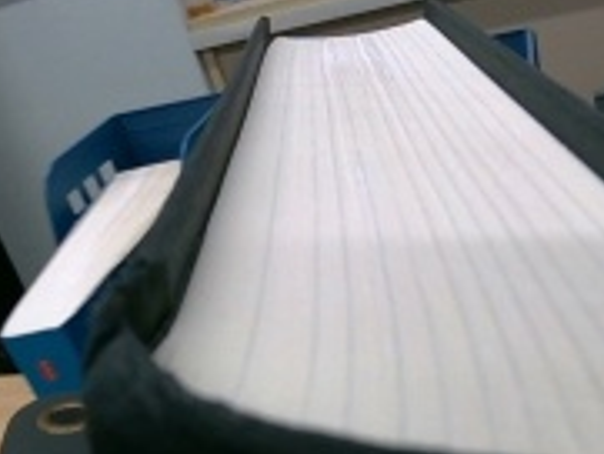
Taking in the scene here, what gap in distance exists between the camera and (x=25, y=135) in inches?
70.73

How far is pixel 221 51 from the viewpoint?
161.9 centimetres

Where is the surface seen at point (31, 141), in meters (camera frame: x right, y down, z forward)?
(-0.669, -0.210, 1.800)

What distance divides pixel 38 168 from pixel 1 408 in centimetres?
123.8

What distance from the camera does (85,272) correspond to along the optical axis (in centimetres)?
31.8

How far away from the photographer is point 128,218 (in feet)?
1.187

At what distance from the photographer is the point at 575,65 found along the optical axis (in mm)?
1425

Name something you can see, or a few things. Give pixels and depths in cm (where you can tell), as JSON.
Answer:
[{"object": "rack", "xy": [118, 165], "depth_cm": 44.0}, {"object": "black book", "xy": [468, 262]}]

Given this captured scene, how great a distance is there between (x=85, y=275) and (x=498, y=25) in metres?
1.278

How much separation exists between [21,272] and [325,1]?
1.128 metres

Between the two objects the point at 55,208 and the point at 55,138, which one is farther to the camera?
the point at 55,138

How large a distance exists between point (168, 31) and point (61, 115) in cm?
35.4

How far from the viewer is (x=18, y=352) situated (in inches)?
11.34

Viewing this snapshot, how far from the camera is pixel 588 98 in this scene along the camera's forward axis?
145.0 centimetres

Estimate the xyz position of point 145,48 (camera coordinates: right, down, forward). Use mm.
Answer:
(-354, -403, 1649)

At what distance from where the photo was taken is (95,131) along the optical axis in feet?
1.384
